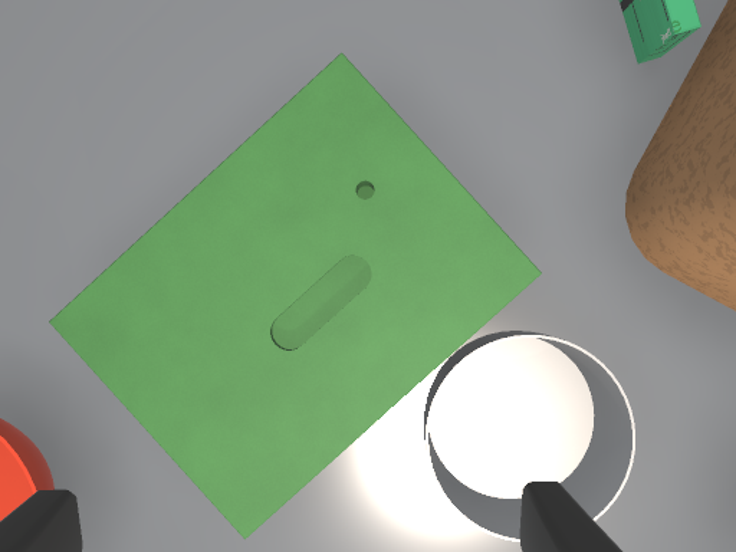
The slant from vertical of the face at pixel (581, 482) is 7 deg.
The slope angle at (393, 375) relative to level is 0 deg.
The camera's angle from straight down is 2 deg.
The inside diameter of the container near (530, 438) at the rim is 8.6 centimetres.
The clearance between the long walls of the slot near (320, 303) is 1.5 centimetres.
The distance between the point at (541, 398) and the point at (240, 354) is 14.7 centimetres.
